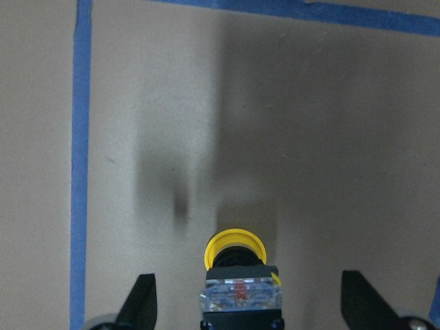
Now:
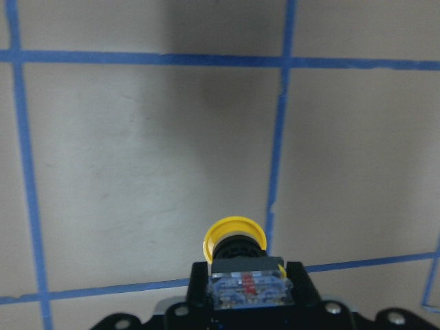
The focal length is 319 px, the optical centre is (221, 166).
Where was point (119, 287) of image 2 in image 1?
out of view
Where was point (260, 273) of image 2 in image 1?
moved
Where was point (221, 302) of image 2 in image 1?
moved
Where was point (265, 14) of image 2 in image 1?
out of view
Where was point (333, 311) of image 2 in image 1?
on the gripper
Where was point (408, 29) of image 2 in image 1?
out of view
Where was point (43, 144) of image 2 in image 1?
[108, 124]
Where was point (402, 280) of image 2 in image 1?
out of view
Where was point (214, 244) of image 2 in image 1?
moved
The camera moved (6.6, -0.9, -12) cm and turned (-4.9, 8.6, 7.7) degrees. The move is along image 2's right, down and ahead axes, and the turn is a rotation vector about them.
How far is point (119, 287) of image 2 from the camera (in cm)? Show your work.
In image 1: out of view, so can't triangulate
Estimated depth ~ 35.2 cm
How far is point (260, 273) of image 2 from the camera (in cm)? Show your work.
In image 1: it moved, so can't triangulate
Estimated depth ~ 14.3 cm
